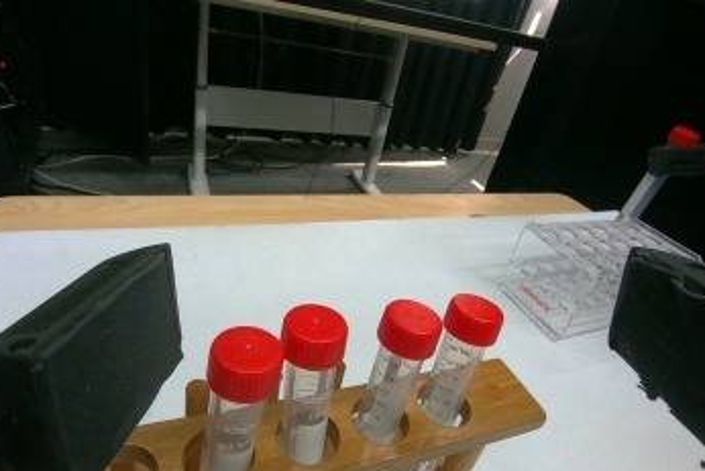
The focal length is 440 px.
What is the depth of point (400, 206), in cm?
58.3
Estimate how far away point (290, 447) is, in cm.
14.9
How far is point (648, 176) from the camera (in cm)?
39.8
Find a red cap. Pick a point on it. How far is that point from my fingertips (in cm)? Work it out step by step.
Where the fingertips would meet: pixel (390, 275), depth ≈ 11.4 cm
Red cap: pixel (245, 351), depth ≈ 12.2 cm
Ahead = object depth - fingertip depth = 12.2 - 11.4 = 0.8 cm
Right of the fingertips ≈ -3.9 cm
Down from the fingertips ≈ 2.2 cm
Straight-line distance = sqrt(ahead^2 + right^2 + down^2) = sqrt(0.8^2 + (-3.9)^2 + 2.2^2) = 4.5 cm
